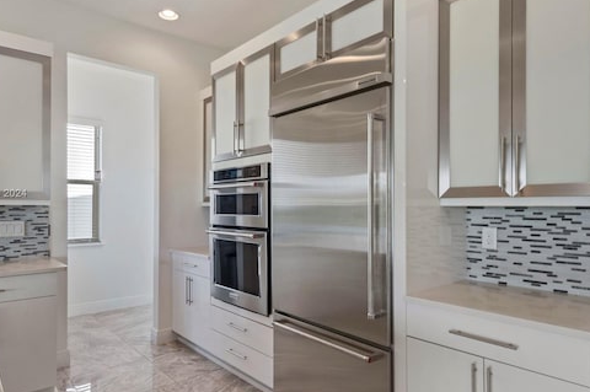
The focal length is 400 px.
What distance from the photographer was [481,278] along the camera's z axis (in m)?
2.27

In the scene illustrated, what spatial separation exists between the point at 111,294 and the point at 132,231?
2.60ft

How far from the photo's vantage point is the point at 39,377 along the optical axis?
2414mm

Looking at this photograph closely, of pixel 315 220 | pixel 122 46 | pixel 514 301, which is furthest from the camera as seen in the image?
pixel 122 46

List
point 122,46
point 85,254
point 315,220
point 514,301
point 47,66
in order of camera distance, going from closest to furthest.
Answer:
point 514,301 → point 315,220 → point 47,66 → point 122,46 → point 85,254

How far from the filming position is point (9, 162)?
2.55 m

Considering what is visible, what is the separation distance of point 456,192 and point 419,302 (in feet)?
1.91

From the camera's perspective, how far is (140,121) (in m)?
5.03

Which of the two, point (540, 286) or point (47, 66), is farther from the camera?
point (47, 66)

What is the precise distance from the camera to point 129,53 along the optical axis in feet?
11.5

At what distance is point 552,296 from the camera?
6.39 feet

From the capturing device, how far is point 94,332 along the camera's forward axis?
3.87 meters

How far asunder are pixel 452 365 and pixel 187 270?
2296 mm

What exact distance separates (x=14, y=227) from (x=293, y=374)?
7.36 feet

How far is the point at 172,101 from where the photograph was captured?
149 inches

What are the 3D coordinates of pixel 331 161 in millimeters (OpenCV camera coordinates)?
(188, -184, 2176)

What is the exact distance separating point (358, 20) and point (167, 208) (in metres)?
2.44

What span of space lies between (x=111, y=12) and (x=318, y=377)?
325 cm

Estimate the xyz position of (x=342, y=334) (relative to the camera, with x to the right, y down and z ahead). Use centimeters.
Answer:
(24, 73, 214)

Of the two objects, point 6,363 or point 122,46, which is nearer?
point 6,363

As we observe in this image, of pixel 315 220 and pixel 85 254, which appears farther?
pixel 85 254

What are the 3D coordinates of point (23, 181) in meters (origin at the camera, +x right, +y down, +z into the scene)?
(-1.84, -0.10, 2.60)

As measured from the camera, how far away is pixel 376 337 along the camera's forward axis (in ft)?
6.48
